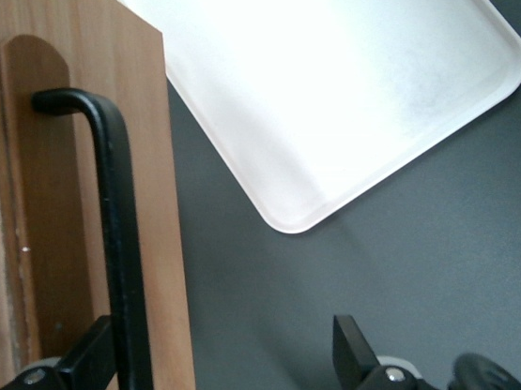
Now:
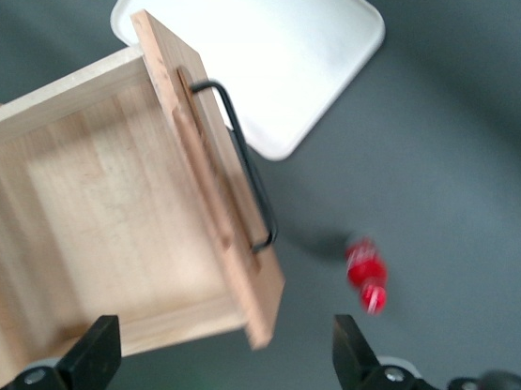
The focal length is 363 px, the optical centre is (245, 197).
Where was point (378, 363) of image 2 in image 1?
on the gripper
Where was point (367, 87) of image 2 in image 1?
[463, 163]
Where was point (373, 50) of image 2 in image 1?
[492, 105]
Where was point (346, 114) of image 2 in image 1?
[414, 196]
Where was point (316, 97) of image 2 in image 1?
[374, 154]
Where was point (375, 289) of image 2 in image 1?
out of view
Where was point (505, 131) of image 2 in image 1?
out of view
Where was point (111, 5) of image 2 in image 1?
out of view
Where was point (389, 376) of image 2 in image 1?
on the gripper
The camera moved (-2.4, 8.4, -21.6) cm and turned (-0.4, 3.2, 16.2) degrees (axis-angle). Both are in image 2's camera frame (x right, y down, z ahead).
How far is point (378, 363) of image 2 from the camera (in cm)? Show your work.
Match in image 1: it moves with the camera, so can't triangulate
Depth by eye: about 10.7 cm
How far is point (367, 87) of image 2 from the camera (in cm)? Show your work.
Match in image 1: (463, 163)
Lens distortion: small
Corrected for the turn = (463, 163) rotated by (0.4, -3.2, -16.2) degrees = (419, 107)
Shift in x = 419 - 367 = 52 px
Pixels from centre = 419 - 245 = 174 px
Depth = (focal length * move right - pixels from centre * move ahead) / shift = (363 * (-2.4) - 174 * (-21.6)) / 52 = (-871.2 - (-3758.4)) / 52 = 2887.2 / 52 = 55.5 cm
